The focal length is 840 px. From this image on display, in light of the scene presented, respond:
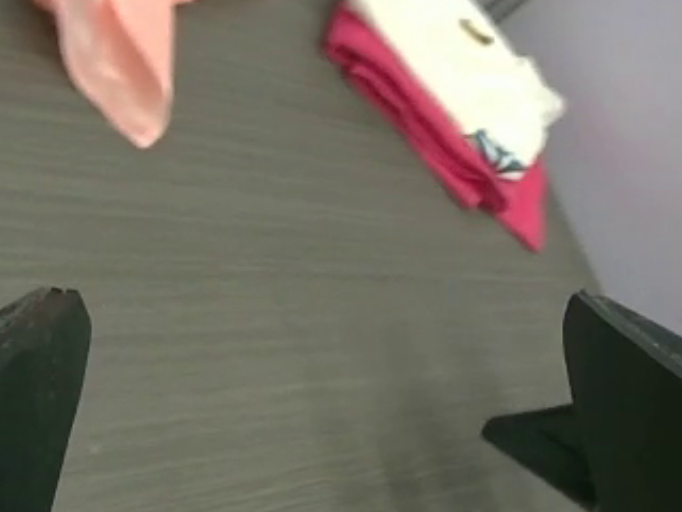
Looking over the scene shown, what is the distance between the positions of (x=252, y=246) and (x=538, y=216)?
0.401 metres

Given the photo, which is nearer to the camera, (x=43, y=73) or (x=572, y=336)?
(x=572, y=336)

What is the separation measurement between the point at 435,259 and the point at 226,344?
0.255 meters

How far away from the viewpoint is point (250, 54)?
667 mm

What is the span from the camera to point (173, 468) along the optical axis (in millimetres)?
433

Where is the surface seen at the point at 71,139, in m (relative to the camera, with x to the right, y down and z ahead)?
(-0.160, -0.069, 0.494)

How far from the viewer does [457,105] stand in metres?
0.786

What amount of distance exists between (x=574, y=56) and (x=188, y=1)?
534 millimetres

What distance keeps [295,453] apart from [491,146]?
1.333 feet

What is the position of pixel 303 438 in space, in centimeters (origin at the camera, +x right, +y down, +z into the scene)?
(-2.2, 10.8, 50.5)

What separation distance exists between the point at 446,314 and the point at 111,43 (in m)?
0.329

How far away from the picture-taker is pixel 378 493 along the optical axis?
0.523 m

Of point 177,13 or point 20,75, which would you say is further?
point 177,13

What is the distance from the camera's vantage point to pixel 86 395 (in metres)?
0.419

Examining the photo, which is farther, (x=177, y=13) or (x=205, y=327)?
(x=177, y=13)

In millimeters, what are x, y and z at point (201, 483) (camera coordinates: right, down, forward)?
(-72, 117, 440)

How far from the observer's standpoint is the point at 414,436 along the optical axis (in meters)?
0.572

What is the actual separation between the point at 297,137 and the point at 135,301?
0.765 feet

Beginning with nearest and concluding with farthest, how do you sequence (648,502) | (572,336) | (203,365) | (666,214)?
(648,502)
(572,336)
(203,365)
(666,214)

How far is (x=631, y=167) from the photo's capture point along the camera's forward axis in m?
0.919

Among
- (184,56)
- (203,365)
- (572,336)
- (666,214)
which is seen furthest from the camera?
(666,214)

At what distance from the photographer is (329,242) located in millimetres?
615

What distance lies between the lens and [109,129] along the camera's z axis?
0.520 meters
